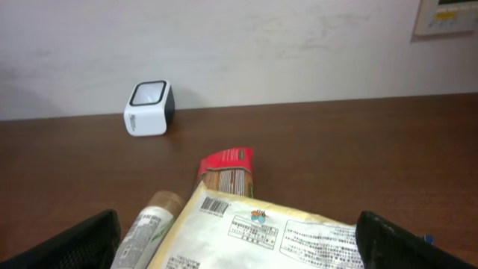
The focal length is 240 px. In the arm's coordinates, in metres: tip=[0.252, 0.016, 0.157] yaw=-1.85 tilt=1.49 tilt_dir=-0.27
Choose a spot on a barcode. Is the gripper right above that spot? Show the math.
Barcode: pixel (214, 205)
Going straight down, the gripper lands: below the picture
Gap right in the picture ≈ -0.033 m
Gap up in the picture ≈ 0.106 m
Picture right, in the arm's axes = (cos(yaw), sin(yaw)) = (cos(-1.85), sin(-1.85)) = (-0.276, -0.961)
Picture up, in the arm's axes = (-sin(yaw), cos(yaw)) = (0.961, -0.276)
Move = gap right × picture right + gap up × picture up = -0.033 × (-0.276, -0.961) + 0.106 × (0.961, -0.276) = (0.111, 0.002) m
Goal = tip + move = (0.252, 0.016) + (0.111, 0.002) = (0.363, 0.018) m
Length of the move = √(0.111² + 0.002²) = 0.111 m
Lined up (within 0.02 m)? 0.111 ≥ 0.02, so no
